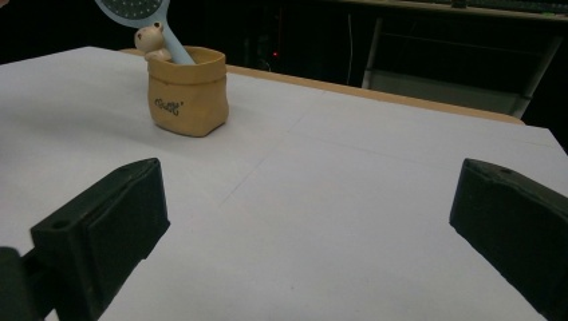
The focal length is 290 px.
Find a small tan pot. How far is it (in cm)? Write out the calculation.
Pixel: (188, 103)
Edge pixels: (148, 91), (225, 91)
Apparent span = 225 − 148 = 77 px
Actual span ≈ 7.9 cm
Distance = focal length × actual span / apparent span = 290 × 7.9 / 77 = 29.8 cm
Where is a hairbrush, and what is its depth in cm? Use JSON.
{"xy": [134, 14], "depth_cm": 27.7}
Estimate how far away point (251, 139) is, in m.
0.31
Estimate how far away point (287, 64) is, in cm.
188.5
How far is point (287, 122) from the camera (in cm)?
34.8
